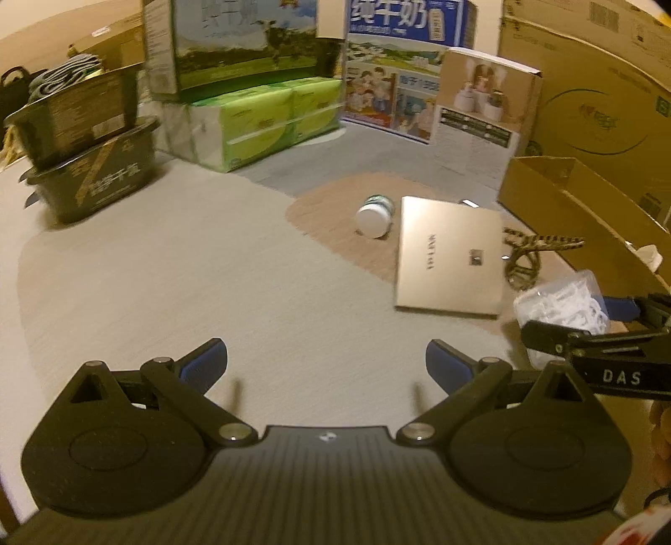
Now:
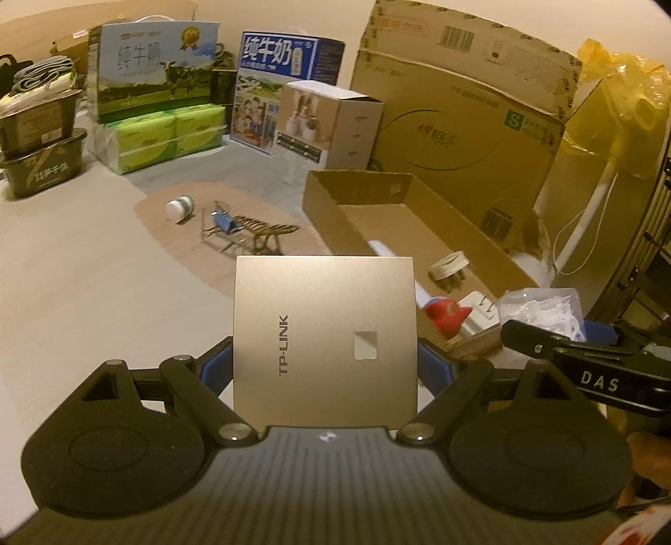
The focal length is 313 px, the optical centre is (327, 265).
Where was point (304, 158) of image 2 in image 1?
[485, 141]
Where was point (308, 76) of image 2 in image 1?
[456, 43]
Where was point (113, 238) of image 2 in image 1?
[285, 275]
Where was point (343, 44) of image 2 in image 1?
[476, 9]
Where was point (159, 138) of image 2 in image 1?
[276, 118]
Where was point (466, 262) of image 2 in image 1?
[660, 257]
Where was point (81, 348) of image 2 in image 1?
hidden
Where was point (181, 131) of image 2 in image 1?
[300, 110]
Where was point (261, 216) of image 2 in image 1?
hidden
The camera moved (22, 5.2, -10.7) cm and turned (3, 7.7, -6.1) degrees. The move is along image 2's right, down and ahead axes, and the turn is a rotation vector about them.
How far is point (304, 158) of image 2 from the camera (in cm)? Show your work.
Same point in image 1: (485, 141)
Lens distortion: too large to triangulate
Estimated depth ≈ 50.7 cm
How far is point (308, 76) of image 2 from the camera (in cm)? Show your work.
Same point in image 1: (456, 43)
Lens distortion: too large to triangulate
Estimated depth ≈ 51.6 cm
